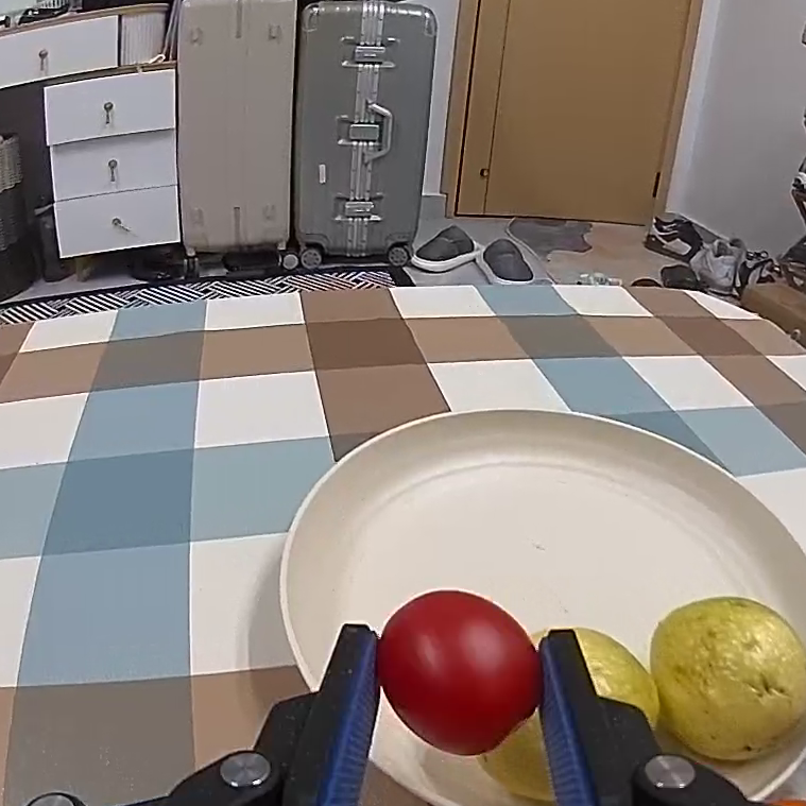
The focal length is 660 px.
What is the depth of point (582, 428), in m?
0.361
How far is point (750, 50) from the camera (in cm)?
223.2
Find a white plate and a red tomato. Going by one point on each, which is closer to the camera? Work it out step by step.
White plate: pixel (561, 517), depth ≈ 33.1 cm
Red tomato: pixel (461, 671), depth ≈ 11.1 cm
Comparison: 11.1 < 33.1
Answer: red tomato
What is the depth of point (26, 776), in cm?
18.8
